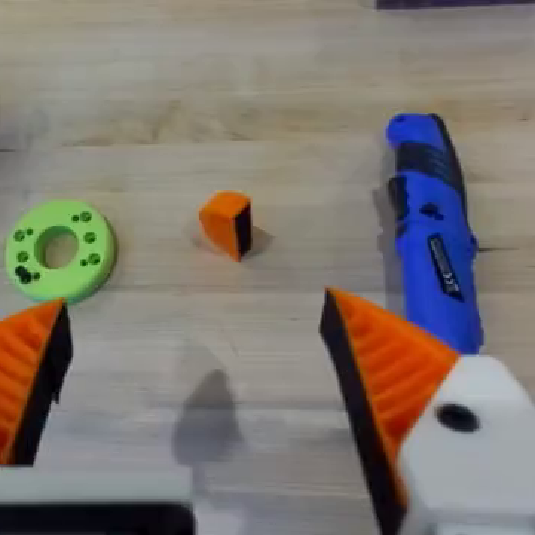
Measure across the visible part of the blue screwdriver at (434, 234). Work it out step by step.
Physical size ≈ 5.2 cm
Edge pixels: (395, 240), (470, 229)
Size in the image = √((470 − 395)² + (240 − 229)²) = 76 px
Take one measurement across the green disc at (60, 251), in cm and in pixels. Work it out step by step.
Physical size ≈ 9.2 cm
Edge pixels: (5, 251), (115, 251)
Size in the image = 115 − 5 = 110 px
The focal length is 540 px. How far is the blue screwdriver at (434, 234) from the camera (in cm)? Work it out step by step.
Depth = focal length × physical size / size in the image = 540 × 5.2 / 76 = 36.9 cm
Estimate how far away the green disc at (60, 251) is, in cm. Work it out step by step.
Depth = focal length × physical size / size in the image = 540 × 9.2 / 110 = 45.2 cm
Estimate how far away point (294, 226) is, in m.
0.447
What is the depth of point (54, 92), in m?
0.520
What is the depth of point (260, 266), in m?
0.440
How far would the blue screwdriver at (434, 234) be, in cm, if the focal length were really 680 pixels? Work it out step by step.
Depth = focal length × physical size / size in the image = 680 × 5.2 / 76 = 46.5 cm
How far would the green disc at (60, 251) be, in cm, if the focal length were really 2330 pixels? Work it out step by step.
Depth = focal length × physical size / size in the image = 2330 × 9.2 / 110 = 194.9 cm
